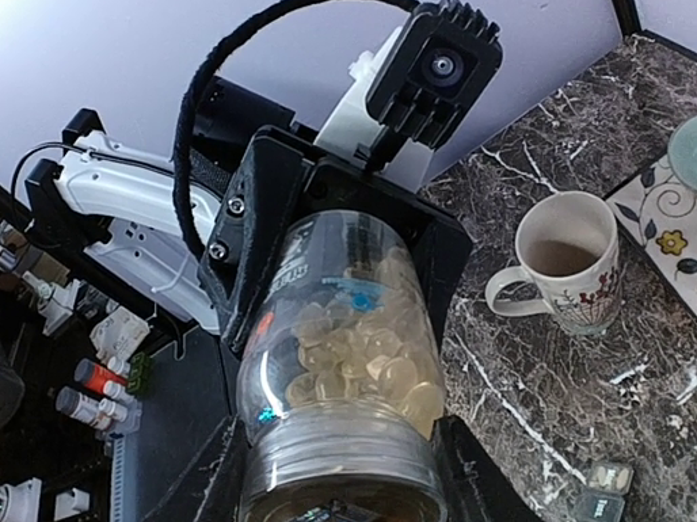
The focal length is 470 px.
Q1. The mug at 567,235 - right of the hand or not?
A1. yep

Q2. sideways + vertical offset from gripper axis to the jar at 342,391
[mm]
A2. About 0 millimeters right and 17 millimeters up.

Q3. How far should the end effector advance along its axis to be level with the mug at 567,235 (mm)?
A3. Estimated 286 millimeters.

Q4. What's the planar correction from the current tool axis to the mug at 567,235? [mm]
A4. Move 212 millimeters right and 112 millimeters down.

